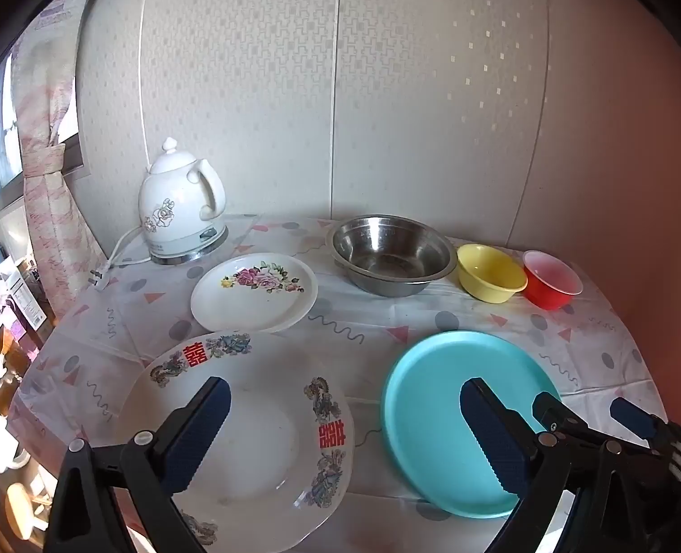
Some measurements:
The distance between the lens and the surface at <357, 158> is 463 mm.
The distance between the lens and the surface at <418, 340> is 294 mm.
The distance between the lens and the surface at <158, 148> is 438 mm.
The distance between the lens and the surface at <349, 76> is 374 mm.
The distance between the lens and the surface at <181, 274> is 374 mm.
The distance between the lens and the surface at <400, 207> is 513 mm.
